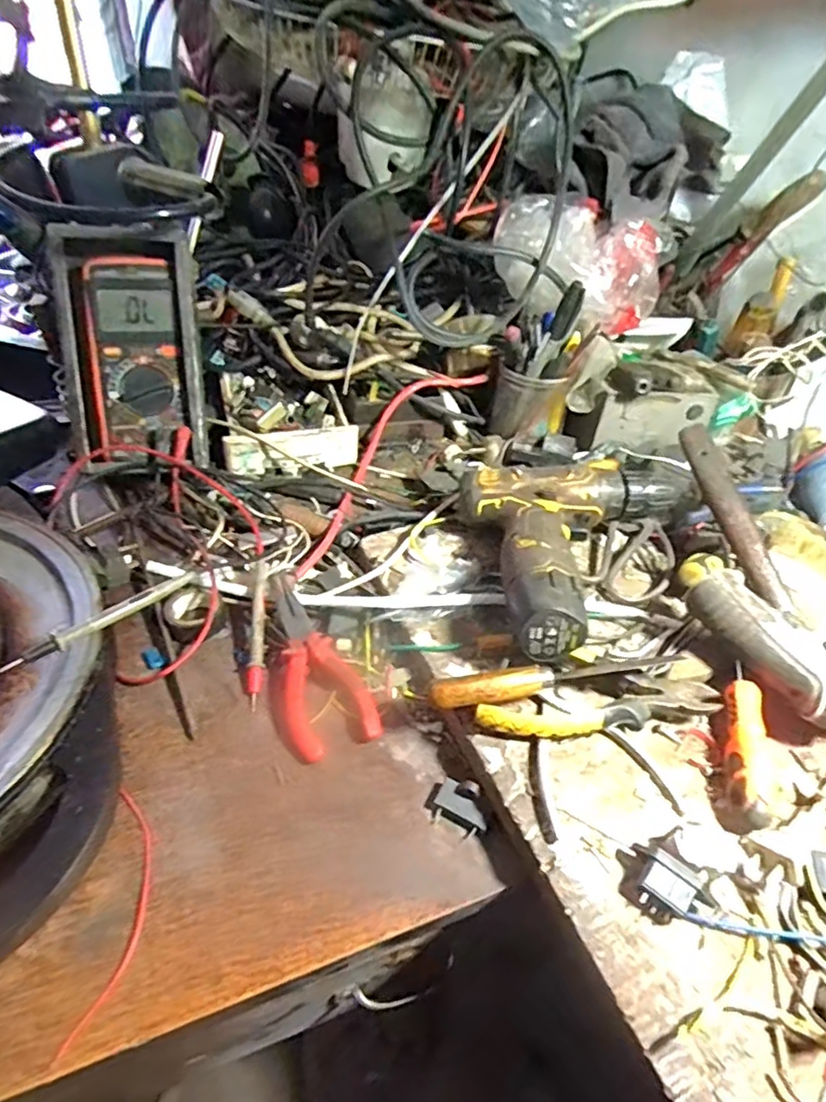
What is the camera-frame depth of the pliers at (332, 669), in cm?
45.5
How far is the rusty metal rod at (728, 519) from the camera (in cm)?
48.6
